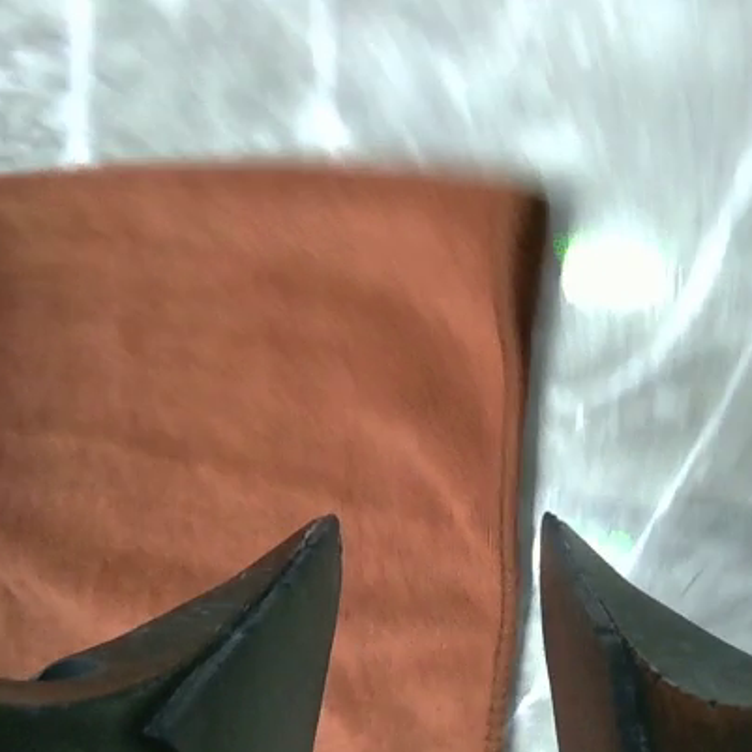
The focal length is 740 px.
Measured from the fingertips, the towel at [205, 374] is 15 cm away.
